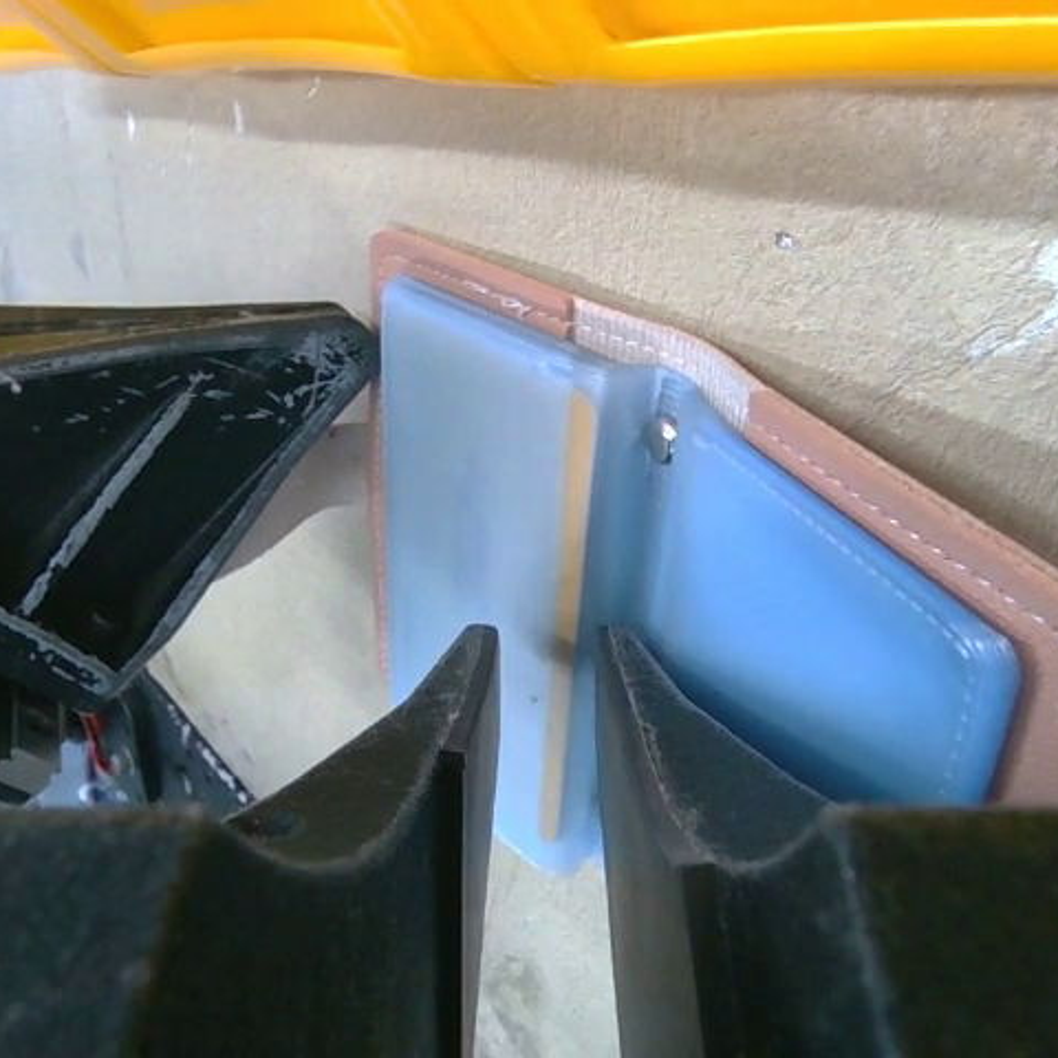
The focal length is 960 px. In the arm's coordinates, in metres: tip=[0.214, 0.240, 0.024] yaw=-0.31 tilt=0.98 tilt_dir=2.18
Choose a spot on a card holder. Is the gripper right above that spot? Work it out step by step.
Card holder: pixel (587, 505)
Going straight down, the gripper lands at: (571, 633)
Gap right in the image: about 0.003 m
Gap up in the image: about 0.022 m
Image right, in the arm's axes = (cos(yaw), sin(yaw)) = (cos(-0.31), sin(-0.31)) = (0.952, -0.305)
Image up, in the arm's axes = (-sin(yaw), cos(yaw)) = (0.305, 0.952)
Move = gap right * image right + gap up * image up = 0.003 * (0.952, -0.305) + 0.022 * (0.305, 0.952) = (0.010, 0.020) m
Goal = tip + move = (0.214, 0.240) + (0.010, 0.020) = (0.224, 0.260) m
Length of the move = sqrt(0.010^2 + 0.020^2) = 0.022 m
Lined up (within 0.02 m)? 0.022 >= 0.02, so no
